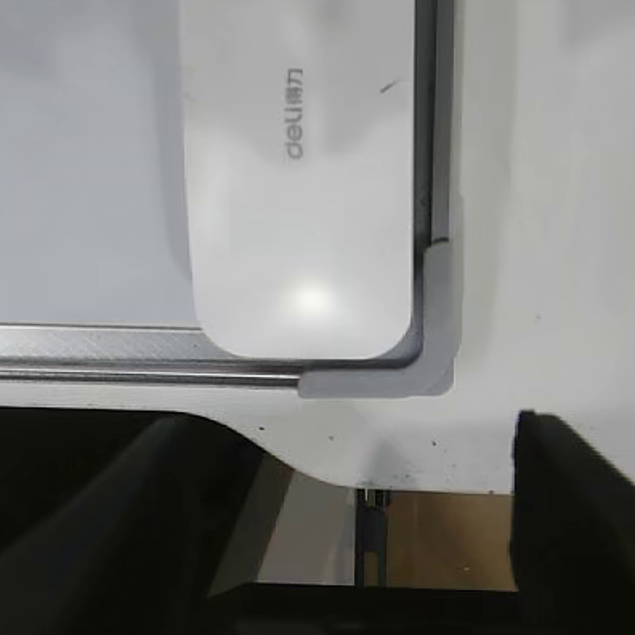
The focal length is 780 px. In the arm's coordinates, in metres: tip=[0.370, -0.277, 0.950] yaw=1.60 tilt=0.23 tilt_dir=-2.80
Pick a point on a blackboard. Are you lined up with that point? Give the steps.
Blackboard: pixel (0, 106)
Where the gripper would land: (368, 324)
Gap right in the picture ≈ -0.113 m
Gap up in the picture ≈ 0.058 m
Picture right, in the arm's axes = (cos(yaw), sin(yaw)) = (cos(1.60), sin(1.60)) = (-0.029, 1.000)
Picture up, in the arm's axes = (-sin(yaw), cos(yaw)) = (-1.000, -0.029)
Move = gap right × picture right + gap up × picture up = -0.113 × (-0.029, 1.000) + 0.058 × (-1.000, -0.029) = (-0.055, -0.115) m
Target = tip + move = (0.370, -0.277) + (-0.055, -0.115) = (0.315, -0.392) m
Length of the move = √((-0.055)² + (-0.115)²) = 0.127 m
Lined up (within 0.02 m)? 0.127 ≥ 0.02, so no
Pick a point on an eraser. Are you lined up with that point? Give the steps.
Eraser: pixel (299, 156)
Where the gripper would land: (368, 324)
Gap right in the picture ≈ -0.018 m
Gap up in the picture ≈ 0.046 m
Picture right, in the arm's axes = (cos(yaw), sin(yaw)) = (cos(1.60), sin(1.60)) = (-0.029, 1.000)
Picture up, in the arm's axes = (-sin(yaw), cos(yaw)) = (-1.000, -0.029)
Move = gap right × picture right + gap up × picture up = -0.018 × (-0.029, 1.000) + 0.046 × (-1.000, -0.029) = (-0.045, -0.019) m
Target = tip + move = (0.370, -0.277) + (-0.045, -0.019) = (0.325, -0.296) m
Length of the move = √((-0.045)² + (-0.019)²) = 0.049 m
Lined up (within 0.02 m)? 0.049 ≥ 0.02, so no
